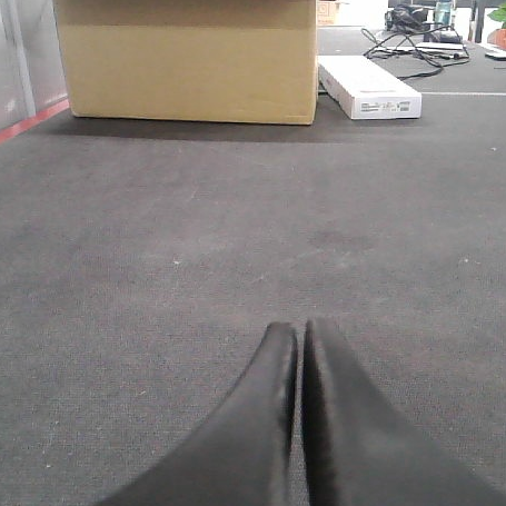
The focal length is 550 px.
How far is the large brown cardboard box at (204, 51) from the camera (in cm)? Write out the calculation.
True size ≈ 45.0 cm
Edges: (60, 51), (316, 51)
Size in pixels = 316 - 60 = 256 px
Distance from the camera = focal length × true size / size in pixels = 550 × 45.0 / 256 = 96.7 cm
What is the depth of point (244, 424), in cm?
7.6
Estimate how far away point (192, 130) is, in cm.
96.5
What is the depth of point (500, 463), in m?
0.310
